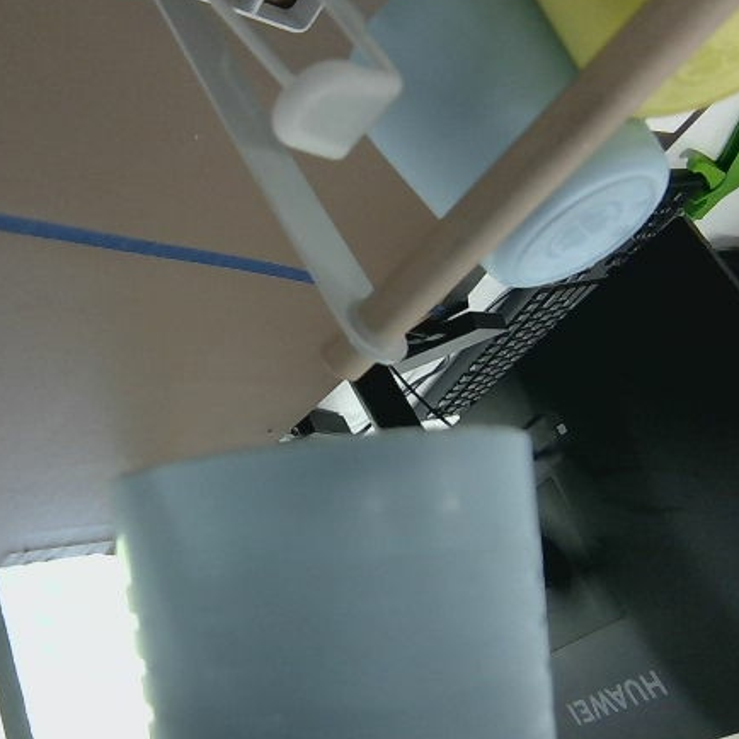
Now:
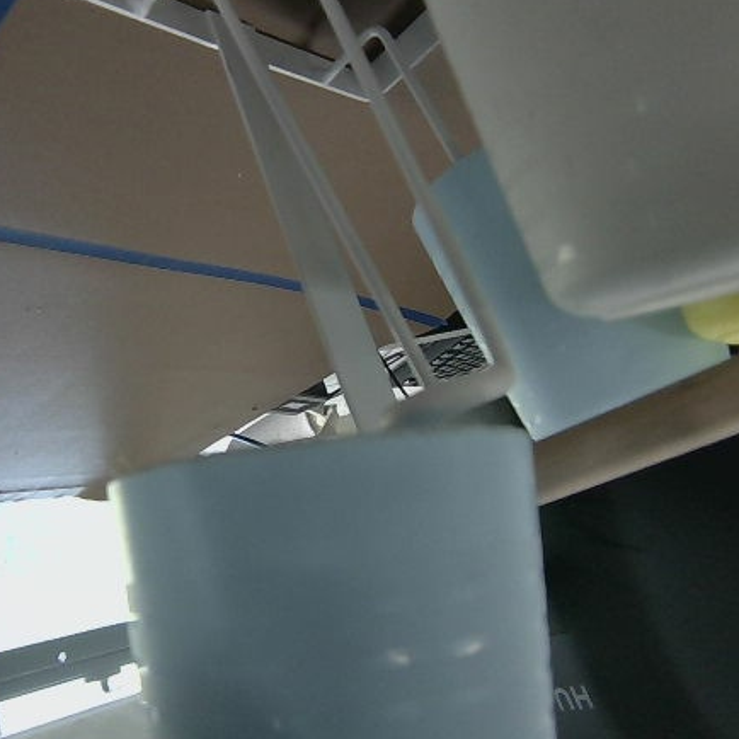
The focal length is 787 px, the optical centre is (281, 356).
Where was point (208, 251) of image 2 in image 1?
[185, 230]
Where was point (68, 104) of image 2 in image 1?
[19, 61]
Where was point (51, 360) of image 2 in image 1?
[52, 373]
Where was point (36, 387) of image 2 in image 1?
[43, 409]
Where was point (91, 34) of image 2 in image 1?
out of view
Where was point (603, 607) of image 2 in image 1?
[657, 580]
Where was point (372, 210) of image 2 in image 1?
[337, 173]
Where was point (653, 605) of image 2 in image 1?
[706, 565]
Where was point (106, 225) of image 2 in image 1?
[79, 203]
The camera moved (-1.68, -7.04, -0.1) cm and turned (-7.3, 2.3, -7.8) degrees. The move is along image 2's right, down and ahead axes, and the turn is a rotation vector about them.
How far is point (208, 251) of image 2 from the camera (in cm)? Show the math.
Match in image 1: (185, 230)
Lens distortion: small
Corrected for the turn = (185, 230) rotated by (7.3, -2.3, 7.8) degrees = (175, 109)
Disparity in y = 109 − 251 = -142 px
Pixels from centre = 109 − 356 = -247 px
Depth = (focal length × move down − pixels from centre × move ahead) / disparity = (787 × (-7.04) − (-247) × (-0.1)) / (-142) = (-5540.48 − 24.7) / (-142) = -5565.18 / (-142) = 39.2 cm
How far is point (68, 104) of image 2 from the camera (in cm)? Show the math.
Match in image 1: (19, 61)
Lens distortion: small
Corrected for the turn = (19, 61) rotated by (7.3, -2.3, 7.8) degrees = (19, -103)
Disparity in y = -103 − 104 = -207 px
Pixels from centre = -103 − 356 = -459 px
Depth = (focal length × move down − pixels from centre × move ahead) / disparity = (787 × (-7.04) − (-459) × (-0.1)) / (-207) = (-5540.48 − 45.9) / (-207) = -5586.38 / (-207) = 27.0 cm
